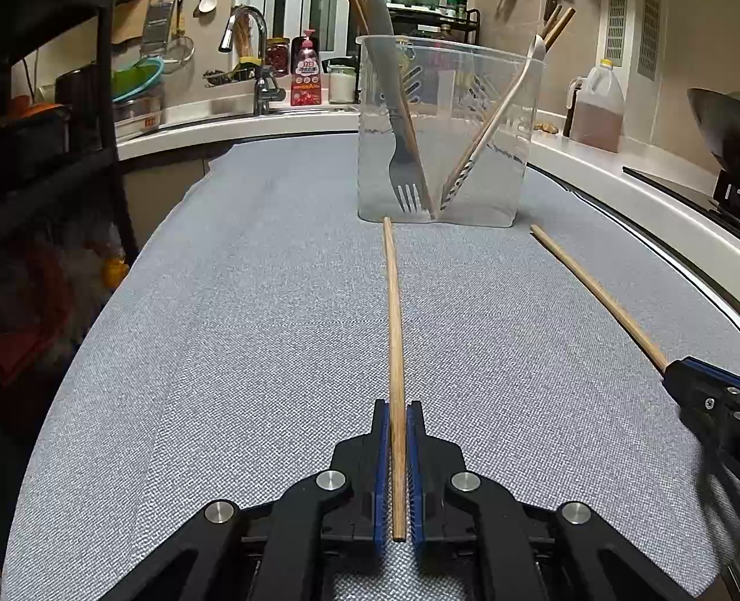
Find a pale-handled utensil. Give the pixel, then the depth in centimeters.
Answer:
[514, 95], 23.7 centimeters

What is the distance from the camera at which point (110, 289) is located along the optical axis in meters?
0.722

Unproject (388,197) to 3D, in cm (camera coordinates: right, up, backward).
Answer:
(1.5, 8.5, -28.7)

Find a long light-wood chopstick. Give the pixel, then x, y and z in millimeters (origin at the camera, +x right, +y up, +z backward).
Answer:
(394,321), at (12, -11, -179)

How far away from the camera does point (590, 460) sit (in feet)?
0.353

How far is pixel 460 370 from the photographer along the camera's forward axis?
0.152 meters

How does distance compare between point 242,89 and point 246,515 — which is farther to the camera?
point 242,89

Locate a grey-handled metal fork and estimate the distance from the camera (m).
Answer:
(402,170), 0.276 m

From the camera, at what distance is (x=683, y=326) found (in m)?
0.178

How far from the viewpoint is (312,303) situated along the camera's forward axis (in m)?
0.192

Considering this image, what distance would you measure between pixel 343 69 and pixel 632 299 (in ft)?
3.946

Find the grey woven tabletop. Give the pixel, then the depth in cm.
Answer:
[224, 321], 17.7 cm

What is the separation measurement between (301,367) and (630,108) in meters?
1.060

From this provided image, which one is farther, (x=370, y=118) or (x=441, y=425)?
(x=370, y=118)

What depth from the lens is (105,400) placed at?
126 mm

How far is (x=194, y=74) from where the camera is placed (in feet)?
3.254

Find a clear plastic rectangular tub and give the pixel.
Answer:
(445, 135)

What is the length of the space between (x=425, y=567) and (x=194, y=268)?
221 mm

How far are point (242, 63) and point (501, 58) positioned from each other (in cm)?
97.7

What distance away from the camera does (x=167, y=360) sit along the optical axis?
0.150m

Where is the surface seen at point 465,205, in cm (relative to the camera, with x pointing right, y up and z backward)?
(8.1, 8.3, -29.3)

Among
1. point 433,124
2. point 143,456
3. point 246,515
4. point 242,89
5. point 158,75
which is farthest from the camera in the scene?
point 242,89
